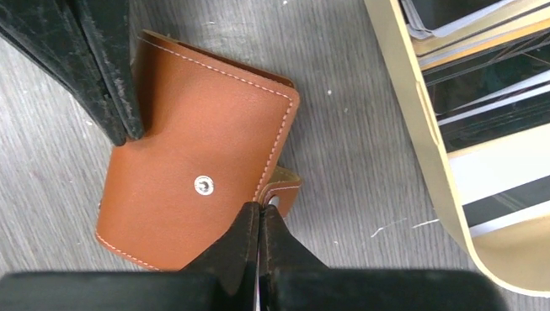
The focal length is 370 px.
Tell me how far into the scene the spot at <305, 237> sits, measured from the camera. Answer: Approx. 193 mm
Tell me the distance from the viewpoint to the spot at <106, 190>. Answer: Approx. 169 mm
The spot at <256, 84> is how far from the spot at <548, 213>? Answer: Approx. 151 mm
